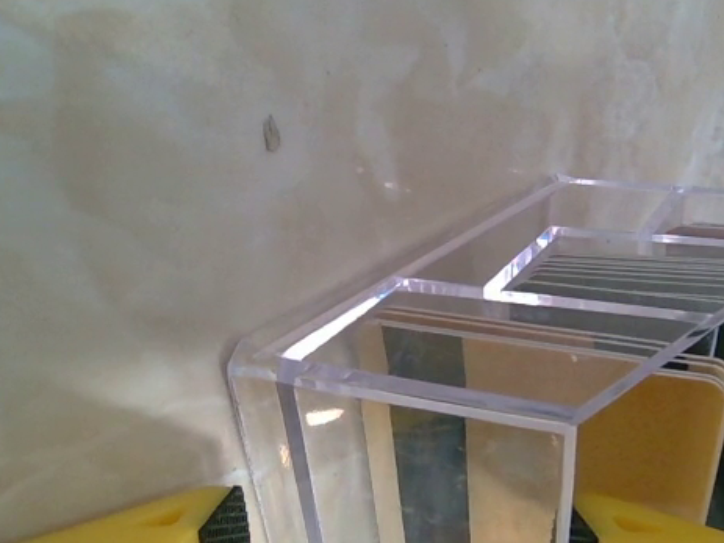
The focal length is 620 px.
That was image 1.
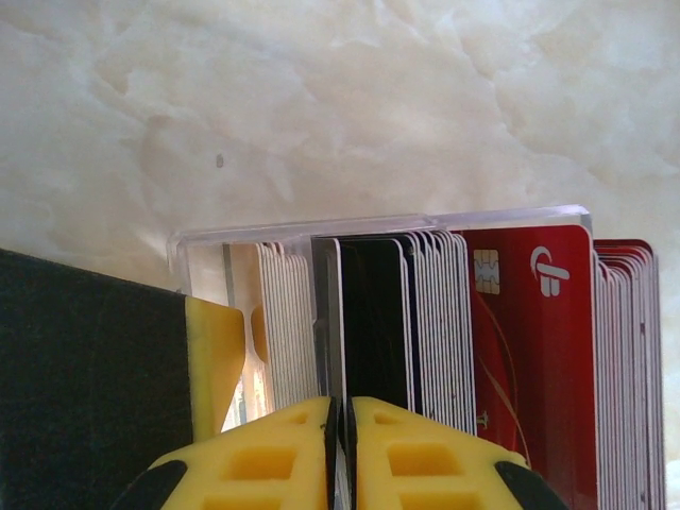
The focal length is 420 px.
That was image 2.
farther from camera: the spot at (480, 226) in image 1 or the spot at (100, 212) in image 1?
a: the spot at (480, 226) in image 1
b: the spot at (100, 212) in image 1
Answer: a
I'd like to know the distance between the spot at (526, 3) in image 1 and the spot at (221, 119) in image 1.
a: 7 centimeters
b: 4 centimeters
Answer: a
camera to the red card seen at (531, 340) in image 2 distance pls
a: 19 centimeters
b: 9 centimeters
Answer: b
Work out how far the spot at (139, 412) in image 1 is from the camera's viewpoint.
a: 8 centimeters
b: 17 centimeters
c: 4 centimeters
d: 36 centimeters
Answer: a
